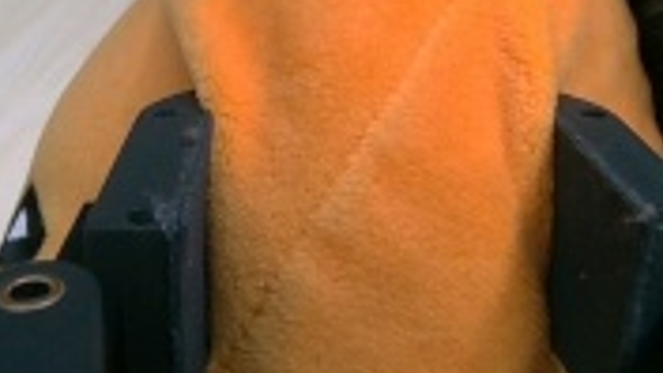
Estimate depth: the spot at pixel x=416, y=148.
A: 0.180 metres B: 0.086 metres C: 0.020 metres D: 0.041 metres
B: 0.086 metres
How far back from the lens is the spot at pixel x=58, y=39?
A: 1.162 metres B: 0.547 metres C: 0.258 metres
C: 0.258 metres
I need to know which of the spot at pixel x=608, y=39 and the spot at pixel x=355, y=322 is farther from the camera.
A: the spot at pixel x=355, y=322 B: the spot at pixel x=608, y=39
B: the spot at pixel x=608, y=39
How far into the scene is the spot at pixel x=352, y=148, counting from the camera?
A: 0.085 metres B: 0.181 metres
A: 0.085 metres
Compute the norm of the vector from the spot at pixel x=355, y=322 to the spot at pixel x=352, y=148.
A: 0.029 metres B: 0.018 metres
B: 0.018 metres
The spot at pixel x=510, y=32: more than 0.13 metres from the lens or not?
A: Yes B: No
B: No
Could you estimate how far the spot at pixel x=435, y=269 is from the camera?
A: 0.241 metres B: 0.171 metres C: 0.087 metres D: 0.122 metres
C: 0.087 metres
